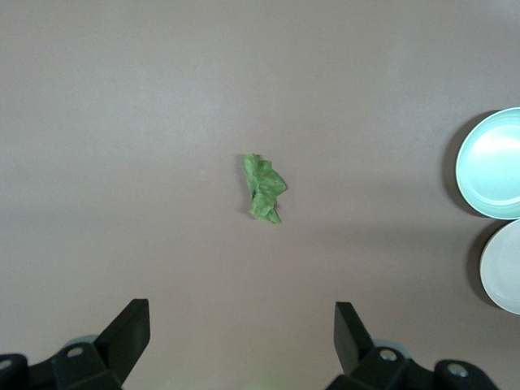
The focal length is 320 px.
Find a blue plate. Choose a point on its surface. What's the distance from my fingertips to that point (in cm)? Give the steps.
Where the fingertips would meet: at (242, 317), depth ≈ 16.4 cm
Blue plate: at (488, 160), depth ≈ 57.1 cm
Forward = object depth - fingertip depth = 57.1 - 16.4 = 40.7 cm
Right of the fingertips ≈ 42.5 cm
Down from the fingertips ≈ -13.2 cm
Distance = √(forward² + right² + down²) = √(40.7² + 42.5² + (-13.2)²) = 60.3 cm
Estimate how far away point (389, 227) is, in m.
0.61
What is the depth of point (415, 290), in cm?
62.9
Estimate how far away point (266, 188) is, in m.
0.60
